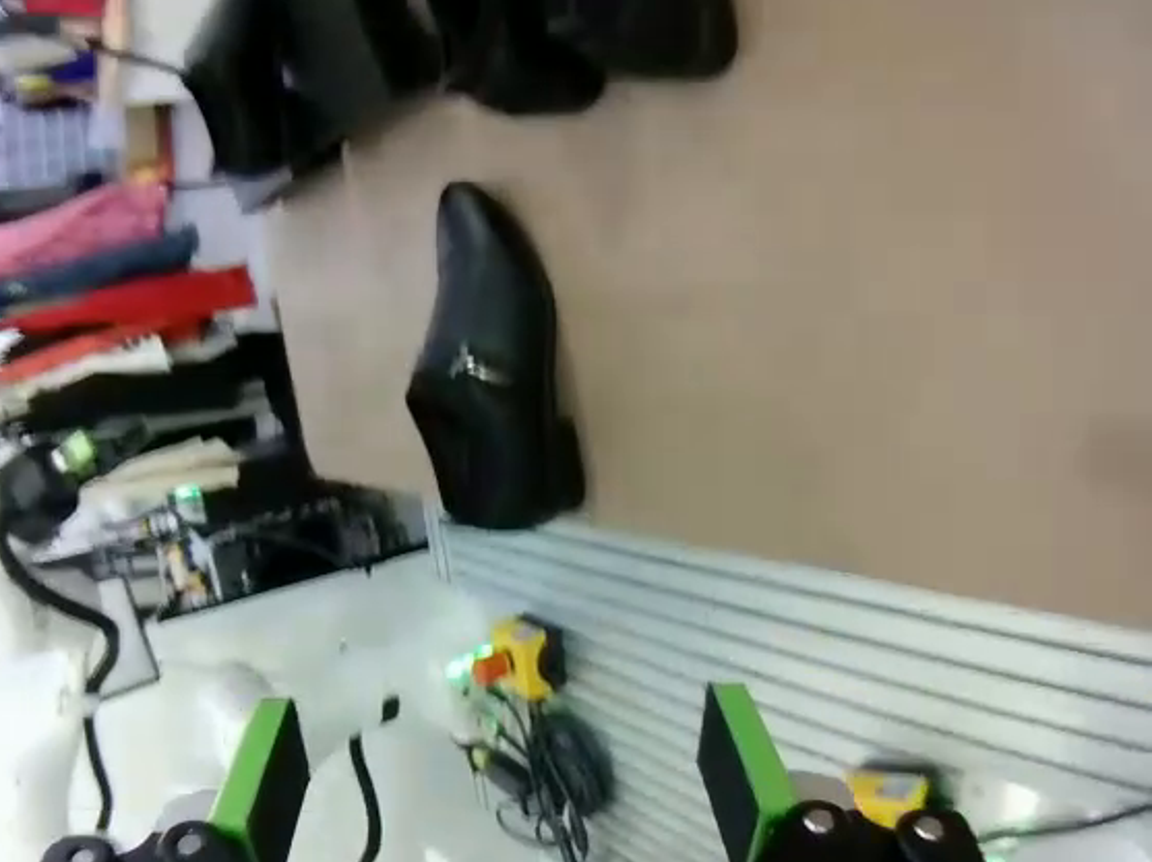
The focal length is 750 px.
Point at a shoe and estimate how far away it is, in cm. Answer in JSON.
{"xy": [482, 397], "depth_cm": 50.7}
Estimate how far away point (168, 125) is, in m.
5.668
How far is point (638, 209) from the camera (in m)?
0.438
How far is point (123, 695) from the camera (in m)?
1.082
